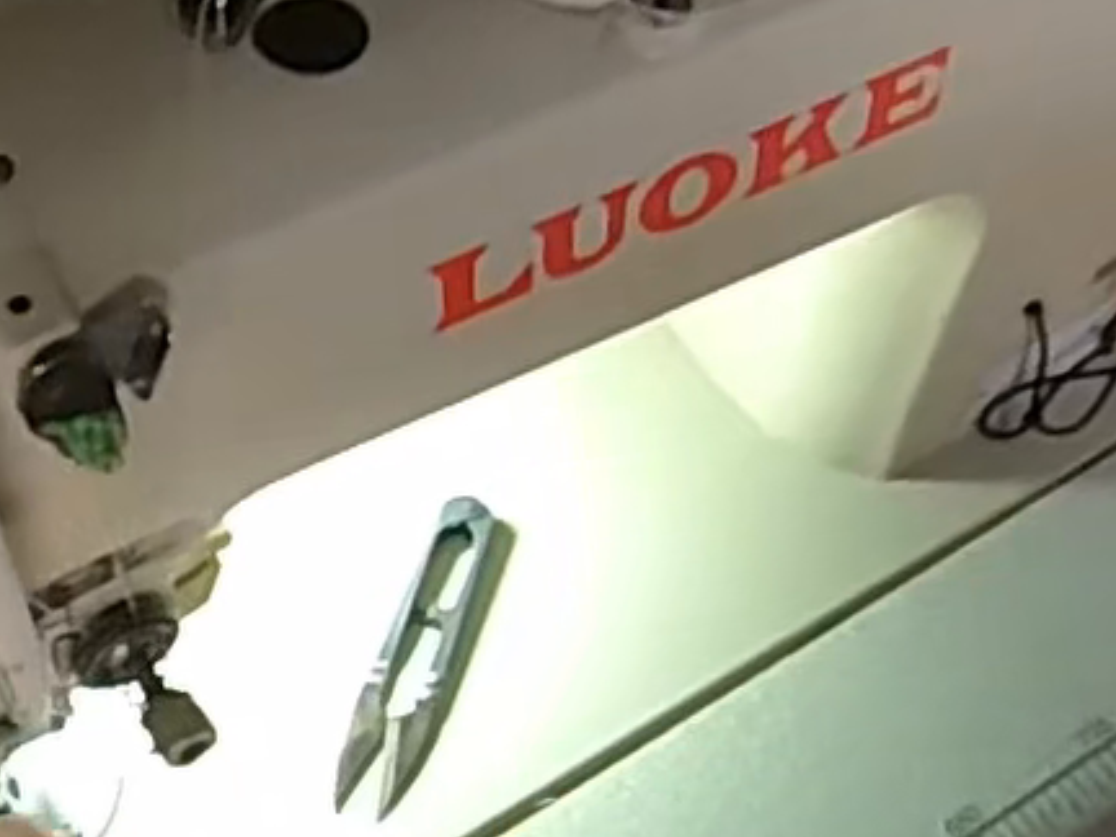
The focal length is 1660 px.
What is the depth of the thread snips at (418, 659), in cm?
48.3
